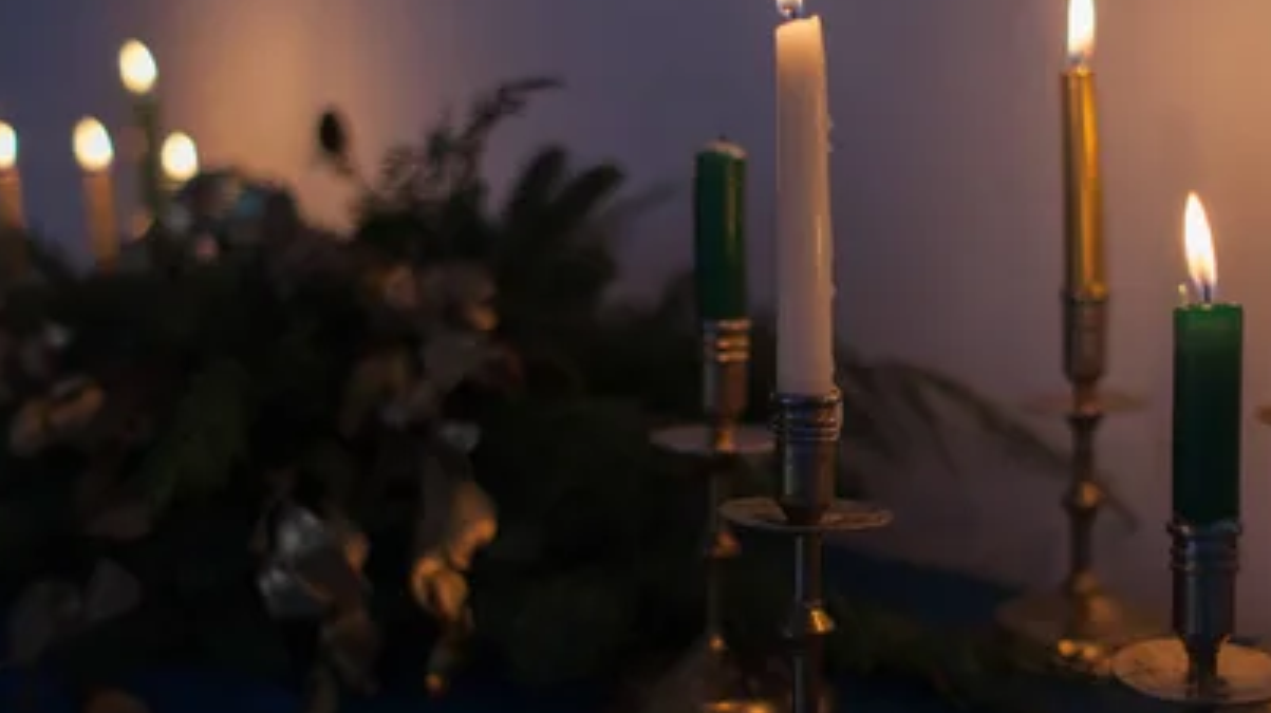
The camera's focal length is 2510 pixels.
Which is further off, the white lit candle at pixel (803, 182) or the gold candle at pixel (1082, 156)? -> gold candle
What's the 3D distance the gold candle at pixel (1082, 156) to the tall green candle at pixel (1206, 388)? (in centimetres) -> 22.8
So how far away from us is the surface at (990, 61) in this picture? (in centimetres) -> 124.9
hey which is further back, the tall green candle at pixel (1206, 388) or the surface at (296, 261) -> surface at (296, 261)
